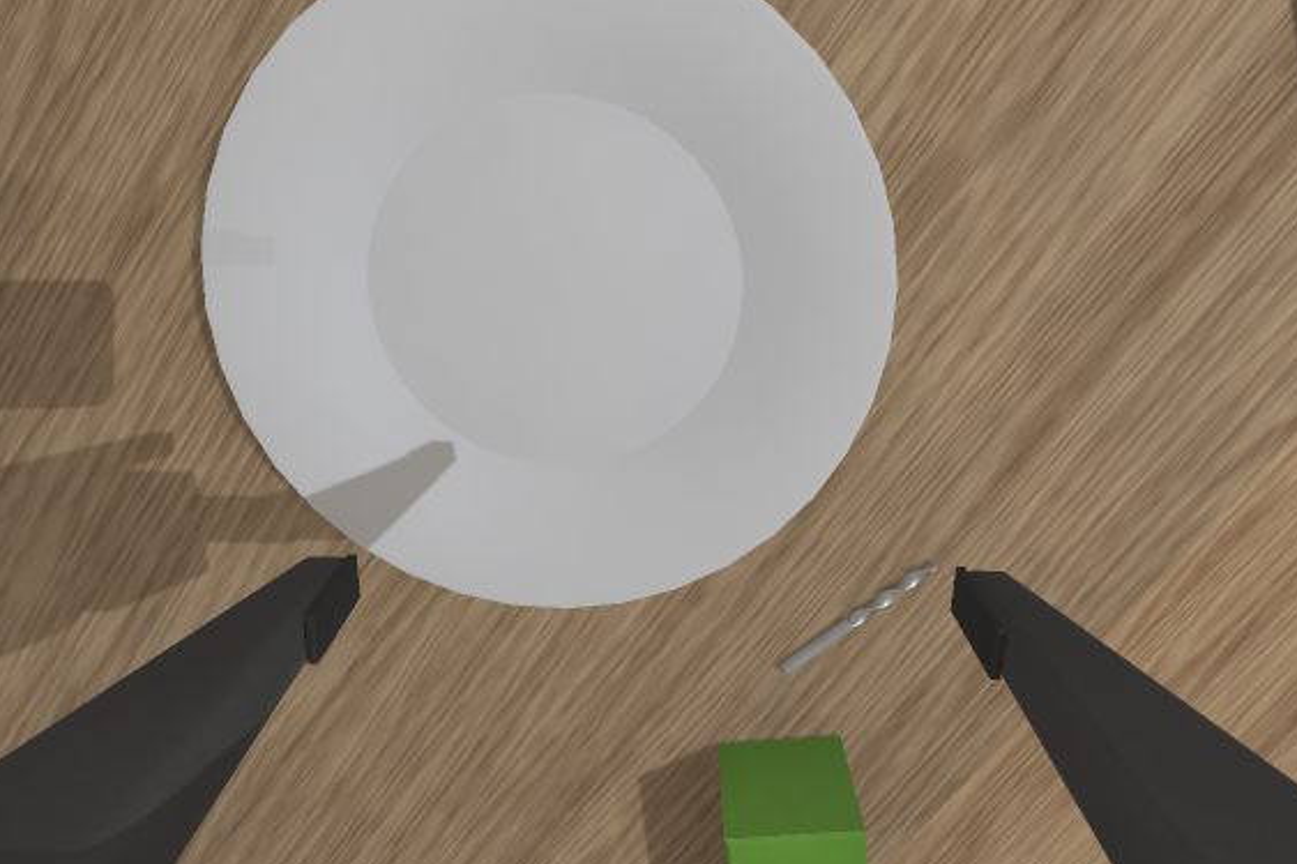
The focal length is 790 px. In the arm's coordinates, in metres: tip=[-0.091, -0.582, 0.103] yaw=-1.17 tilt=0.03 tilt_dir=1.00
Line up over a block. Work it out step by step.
Block: pixel (793, 842)
Where the gripper would land: (670, 318)
Offset right in the image: about 0.046 m
Offset up in the image: about -0.171 m
Image right, in the arm's axes = (cos(yaw), sin(yaw)) = (cos(-1.17), sin(-1.17)) = (0.390, -0.921)
Image up, in the arm's axes = (-sin(yaw), cos(yaw)) = (0.921, 0.390)
Move = offset right * image right + offset up * image up = 0.046 * (0.390, -0.921) + (-0.171) * (0.921, 0.390) = (-0.140, -0.109) m
Goal = tip + move = (-0.091, -0.582) + (-0.140, -0.109) = (-0.231, -0.691) m
Distance to move = sqrt((-0.140)^2 + (-0.109)^2) = 0.177 m
Lined up before moving (within 0.02 m)? 0.177 >= 0.02, so no
